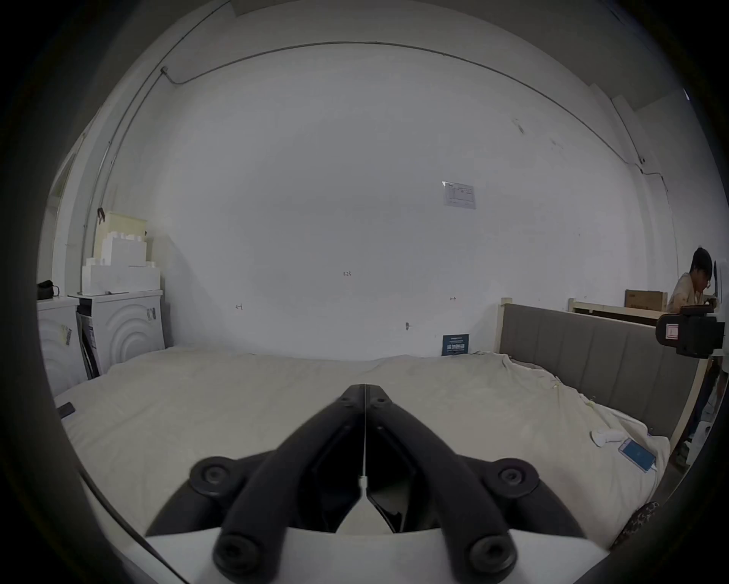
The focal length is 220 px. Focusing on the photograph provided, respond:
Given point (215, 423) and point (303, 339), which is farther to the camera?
point (303, 339)

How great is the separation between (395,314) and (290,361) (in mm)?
620

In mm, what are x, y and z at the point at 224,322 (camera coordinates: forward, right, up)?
(1136, -861, -186)

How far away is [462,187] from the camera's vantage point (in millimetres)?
1169

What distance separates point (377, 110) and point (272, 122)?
0.72 metres

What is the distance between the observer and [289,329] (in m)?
1.16

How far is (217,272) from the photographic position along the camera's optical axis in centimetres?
112.3

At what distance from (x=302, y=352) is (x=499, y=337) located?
3.882 ft

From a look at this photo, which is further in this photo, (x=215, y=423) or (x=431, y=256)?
(x=431, y=256)

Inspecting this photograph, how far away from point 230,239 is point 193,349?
2.290ft

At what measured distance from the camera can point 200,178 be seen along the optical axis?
3.530ft

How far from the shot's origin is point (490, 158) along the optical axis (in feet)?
3.83

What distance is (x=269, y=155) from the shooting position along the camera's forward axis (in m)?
1.10

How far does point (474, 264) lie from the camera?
1.20 metres

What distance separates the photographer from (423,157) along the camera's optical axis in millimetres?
1147

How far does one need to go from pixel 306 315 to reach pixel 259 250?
0.47 meters

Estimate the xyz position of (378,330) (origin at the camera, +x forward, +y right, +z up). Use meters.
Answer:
(1.184, 0.074, -0.211)

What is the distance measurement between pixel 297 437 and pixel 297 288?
3.761 feet

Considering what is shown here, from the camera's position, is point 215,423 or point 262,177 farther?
point 262,177

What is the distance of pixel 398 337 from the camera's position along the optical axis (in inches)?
46.92

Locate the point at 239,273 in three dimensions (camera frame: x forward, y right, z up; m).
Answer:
(1.131, -0.740, 0.111)
